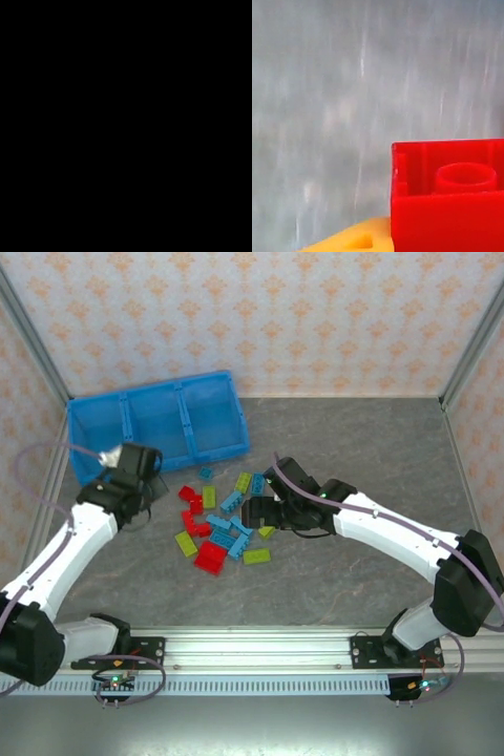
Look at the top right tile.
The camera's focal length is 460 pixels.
which one closer to camera, the red brick near (469, 250) or the spot at (334, 118)?
The closer one is the red brick near (469, 250).
Order the spot at (473, 135) and the spot at (471, 249) by distance to the camera: which is closest?
Looks like the spot at (471, 249).
i need the depth for the spot at (303, 47)
Roughly is fine.
27 centimeters or so.
is the spot at (329, 225) further away than 20 centimeters from cam
(Y/N)
Y.
Looking at this photo, what's the depth of the spot at (362, 63)? Roughly is fine.
27 centimeters or so.
What depth would a depth sensor at the camera report for the spot at (385, 214)? Roughly is fine.
Maybe 26 centimeters.
